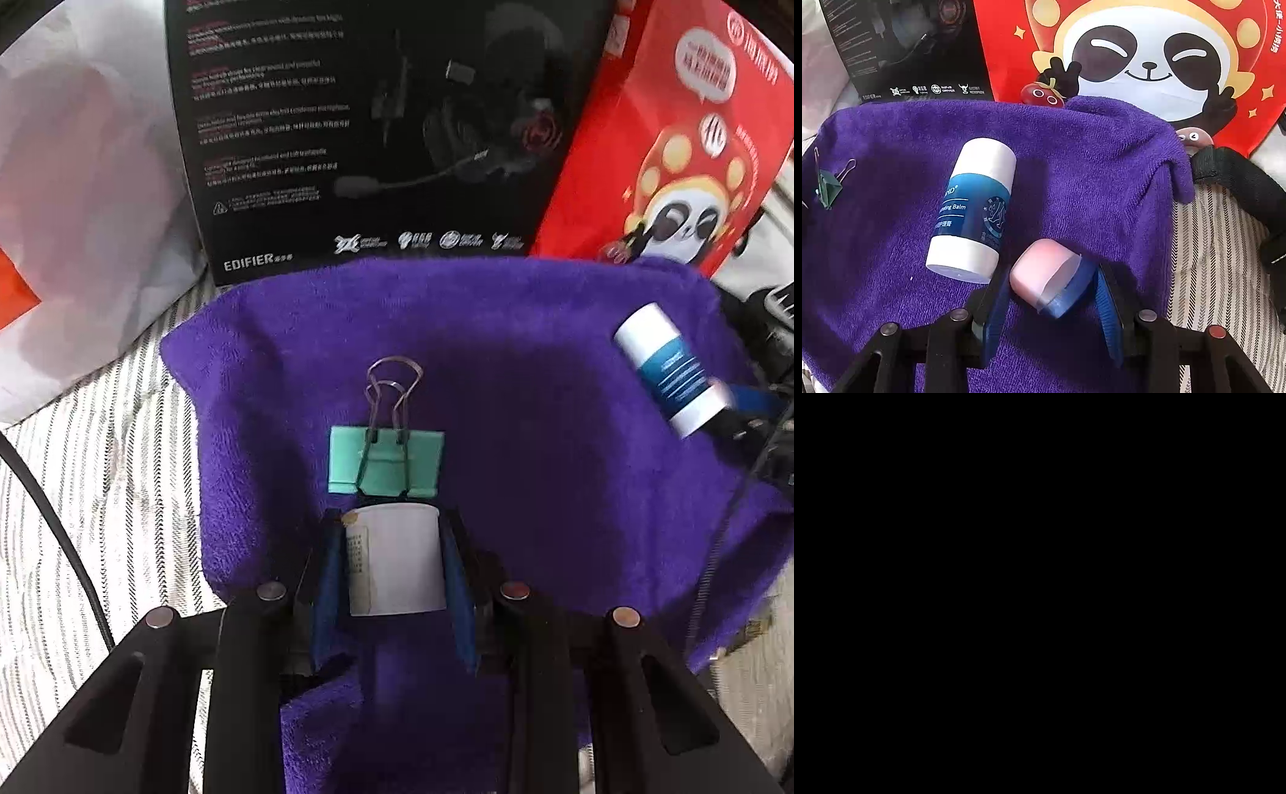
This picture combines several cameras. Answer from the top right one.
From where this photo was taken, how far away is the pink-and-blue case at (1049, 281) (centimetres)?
10.3

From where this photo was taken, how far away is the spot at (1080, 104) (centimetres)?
14.7

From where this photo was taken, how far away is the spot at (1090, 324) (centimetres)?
10.8

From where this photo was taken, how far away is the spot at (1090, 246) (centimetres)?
13.1

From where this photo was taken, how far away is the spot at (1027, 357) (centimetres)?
10.1

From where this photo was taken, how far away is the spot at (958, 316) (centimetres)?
7.0

